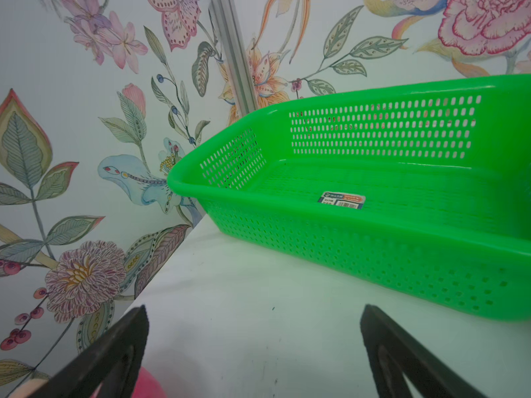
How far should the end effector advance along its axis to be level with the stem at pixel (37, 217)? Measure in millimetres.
About 132 millimetres along the axis.
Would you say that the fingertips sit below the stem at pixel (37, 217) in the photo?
Yes.
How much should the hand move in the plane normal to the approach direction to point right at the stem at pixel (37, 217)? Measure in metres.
You'd move 0.224 metres left and 0.037 metres down.
